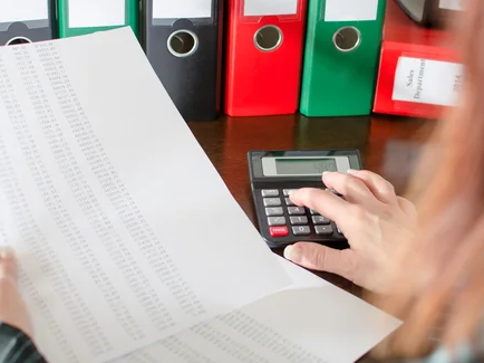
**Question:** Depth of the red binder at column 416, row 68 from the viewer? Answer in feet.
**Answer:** Roughly 4.3 feet

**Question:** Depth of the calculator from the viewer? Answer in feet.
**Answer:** Roughly 3.9 feet

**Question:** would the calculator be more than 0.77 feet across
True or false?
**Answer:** False

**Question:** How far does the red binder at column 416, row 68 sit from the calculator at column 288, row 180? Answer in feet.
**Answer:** Roughly 0.7 feet

